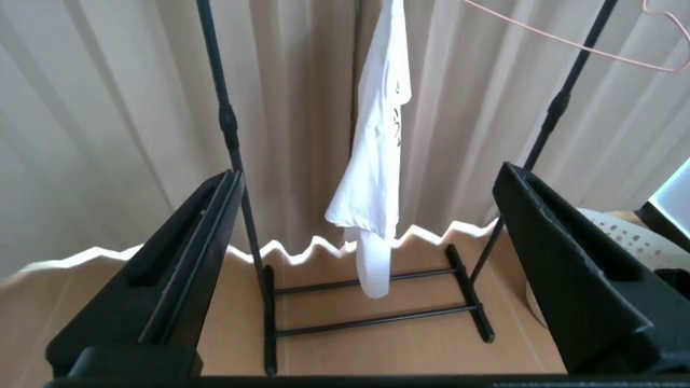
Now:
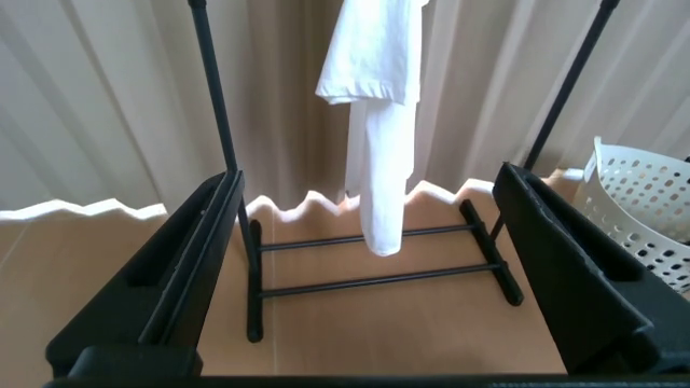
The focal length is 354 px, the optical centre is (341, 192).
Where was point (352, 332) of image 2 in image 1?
[351, 368]
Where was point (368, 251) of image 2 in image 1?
[363, 294]
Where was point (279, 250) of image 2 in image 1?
[290, 294]
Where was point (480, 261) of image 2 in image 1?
[460, 303]
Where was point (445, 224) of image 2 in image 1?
[432, 267]
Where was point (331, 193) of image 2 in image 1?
[333, 238]
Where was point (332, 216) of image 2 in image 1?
[334, 260]
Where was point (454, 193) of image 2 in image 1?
[440, 236]
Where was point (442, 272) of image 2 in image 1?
[428, 313]
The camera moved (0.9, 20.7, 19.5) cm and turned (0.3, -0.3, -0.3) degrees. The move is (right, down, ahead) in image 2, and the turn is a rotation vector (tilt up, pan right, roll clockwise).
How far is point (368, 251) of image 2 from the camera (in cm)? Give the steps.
Match in image 1: (363, 294)
Lens distortion: small
Corrected for the turn = (363, 294) rotated by (-0.3, 0.3, 0.3) degrees = (364, 296)
Parallax in y = 296 − 251 = 45 px
Pixels from centre = 296 − 192 = 104 px
Depth = (focal length × move down − pixels from centre × move ahead) / parallax = (354 × 20.7 − 104 × 19.5) / 45 = (7327.8 − 2028) / 45 = 5299.8 / 45 = 117.8 cm
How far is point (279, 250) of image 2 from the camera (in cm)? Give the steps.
Match in image 1: (290, 294)
Lens distortion: small
Corrected for the turn = (290, 294) rotated by (-0.3, 0.3, 0.3) degrees = (291, 296)
Parallax in y = 296 − 250 = 46 px
Pixels from centre = 296 − 192 = 104 px
Depth = (focal length × move down − pixels from centre × move ahead) / parallax = (354 × 20.7 − 104 × 19.5) / 46 = (7327.8 − 2028) / 46 = 5299.8 / 46 = 115.2 cm
